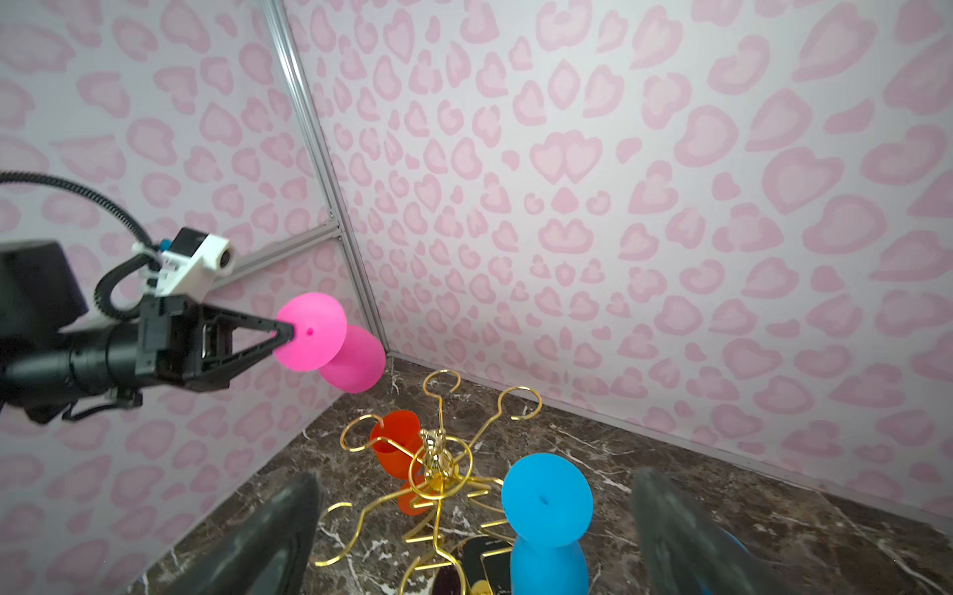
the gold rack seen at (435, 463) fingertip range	10.4 inches
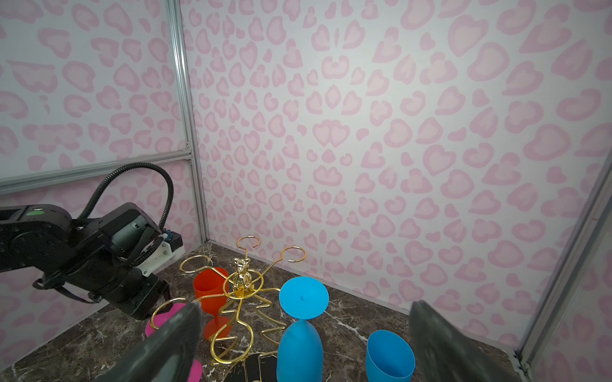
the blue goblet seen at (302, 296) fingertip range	10.1 inches
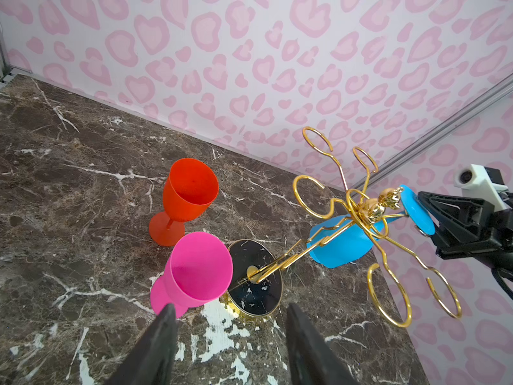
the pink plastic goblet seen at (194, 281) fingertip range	10.8 inches
